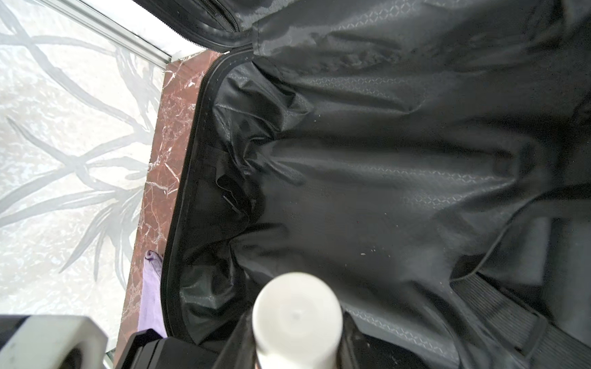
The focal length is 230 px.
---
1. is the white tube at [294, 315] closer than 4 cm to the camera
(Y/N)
N.
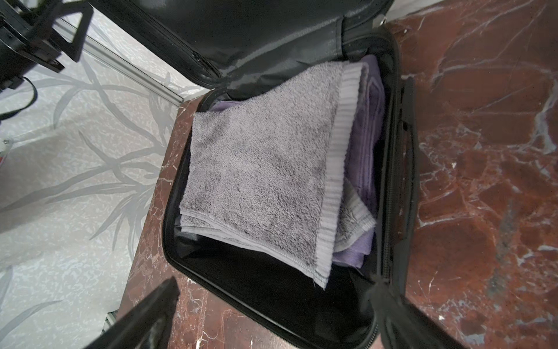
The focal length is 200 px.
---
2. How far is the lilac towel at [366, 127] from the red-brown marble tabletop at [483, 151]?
14.1 cm.
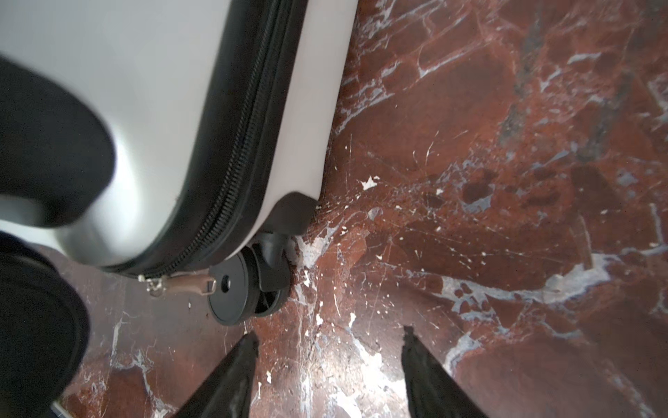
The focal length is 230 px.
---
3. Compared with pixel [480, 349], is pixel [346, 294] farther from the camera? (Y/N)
Y.
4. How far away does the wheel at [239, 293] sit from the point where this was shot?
17.1 cm.
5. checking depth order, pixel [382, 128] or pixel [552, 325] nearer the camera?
Pixel [552, 325].
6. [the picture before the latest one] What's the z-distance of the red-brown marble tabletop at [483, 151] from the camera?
22.2 cm.
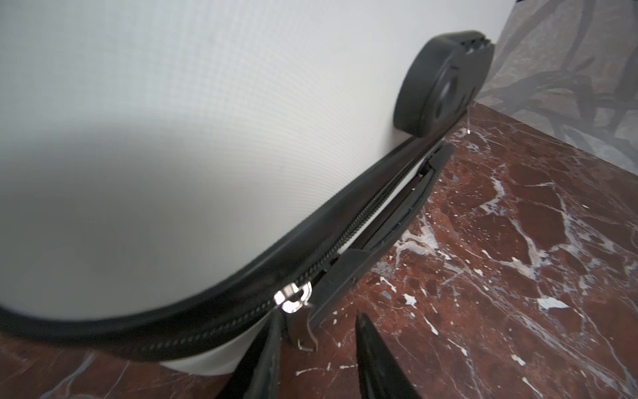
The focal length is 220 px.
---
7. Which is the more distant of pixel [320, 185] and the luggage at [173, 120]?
Pixel [320, 185].
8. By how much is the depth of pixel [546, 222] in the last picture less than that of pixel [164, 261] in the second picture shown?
25.7 cm.
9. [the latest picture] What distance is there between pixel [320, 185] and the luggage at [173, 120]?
4.4 cm.
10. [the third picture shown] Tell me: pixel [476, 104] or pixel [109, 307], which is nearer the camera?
Pixel [476, 104].
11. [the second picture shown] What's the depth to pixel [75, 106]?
57.1 cm.
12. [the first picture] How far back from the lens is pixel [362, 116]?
26.4 cm.
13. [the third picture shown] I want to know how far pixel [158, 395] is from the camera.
25.6 cm.
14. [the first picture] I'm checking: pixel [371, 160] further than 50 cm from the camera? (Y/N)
N.
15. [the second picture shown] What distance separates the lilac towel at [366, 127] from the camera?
20.7 cm.
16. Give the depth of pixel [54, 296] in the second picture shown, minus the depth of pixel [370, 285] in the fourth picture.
35.2 cm.
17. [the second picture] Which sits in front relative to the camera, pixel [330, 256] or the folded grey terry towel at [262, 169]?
Pixel [330, 256].
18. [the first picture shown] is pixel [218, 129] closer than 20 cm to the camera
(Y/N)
N.
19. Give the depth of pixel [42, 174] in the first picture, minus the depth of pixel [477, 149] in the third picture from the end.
23.7 cm.
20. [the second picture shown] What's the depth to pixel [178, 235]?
37.8 cm.
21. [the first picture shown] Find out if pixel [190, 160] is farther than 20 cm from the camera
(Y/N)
Y.
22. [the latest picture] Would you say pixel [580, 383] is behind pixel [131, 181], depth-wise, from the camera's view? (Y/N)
Y.
